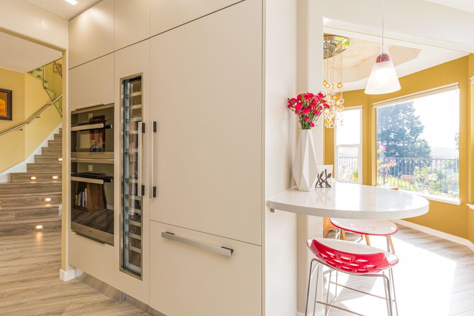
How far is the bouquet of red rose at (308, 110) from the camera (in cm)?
168.2
